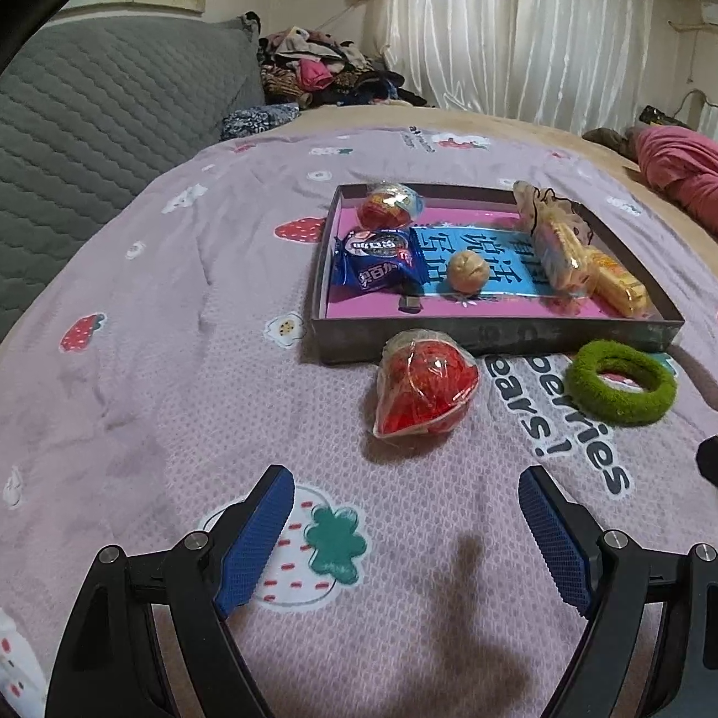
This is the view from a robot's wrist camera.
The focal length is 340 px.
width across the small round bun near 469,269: 3 cm.
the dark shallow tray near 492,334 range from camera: 22 cm.
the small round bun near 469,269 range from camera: 24 cm.
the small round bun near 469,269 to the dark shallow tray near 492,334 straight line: 6 cm.
